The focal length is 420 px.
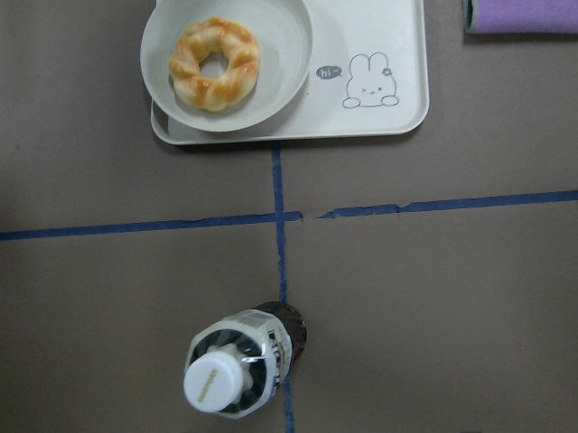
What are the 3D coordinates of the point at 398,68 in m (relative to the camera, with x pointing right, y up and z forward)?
(0.119, 0.161, 0.457)

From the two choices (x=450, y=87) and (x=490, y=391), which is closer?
(x=490, y=391)

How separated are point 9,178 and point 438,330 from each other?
1.721 feet

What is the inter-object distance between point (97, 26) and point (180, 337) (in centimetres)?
39.6

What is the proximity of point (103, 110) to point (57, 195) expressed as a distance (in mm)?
115

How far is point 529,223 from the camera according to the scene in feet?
1.368

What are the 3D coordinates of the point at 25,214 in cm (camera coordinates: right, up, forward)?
(-31.6, 0.1, 49.9)

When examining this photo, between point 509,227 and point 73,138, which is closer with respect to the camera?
point 509,227

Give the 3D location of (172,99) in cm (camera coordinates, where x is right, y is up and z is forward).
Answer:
(-13.5, 13.2, 47.6)

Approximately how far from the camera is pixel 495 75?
443 millimetres

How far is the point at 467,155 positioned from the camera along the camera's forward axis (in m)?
0.435

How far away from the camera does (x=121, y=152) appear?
0.492m

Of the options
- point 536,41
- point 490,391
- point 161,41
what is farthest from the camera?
point 161,41

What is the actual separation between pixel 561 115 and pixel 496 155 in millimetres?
77

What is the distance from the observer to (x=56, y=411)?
18.07 inches

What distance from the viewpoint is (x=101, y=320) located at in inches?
18.37

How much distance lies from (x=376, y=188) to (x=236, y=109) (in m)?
0.179

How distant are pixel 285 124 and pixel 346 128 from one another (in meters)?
0.067

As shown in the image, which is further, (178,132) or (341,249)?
(178,132)

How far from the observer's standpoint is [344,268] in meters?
0.437

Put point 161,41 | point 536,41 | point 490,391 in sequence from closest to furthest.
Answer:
point 490,391, point 536,41, point 161,41

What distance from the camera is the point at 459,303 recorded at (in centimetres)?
41.7

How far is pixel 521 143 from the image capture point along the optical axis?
429mm
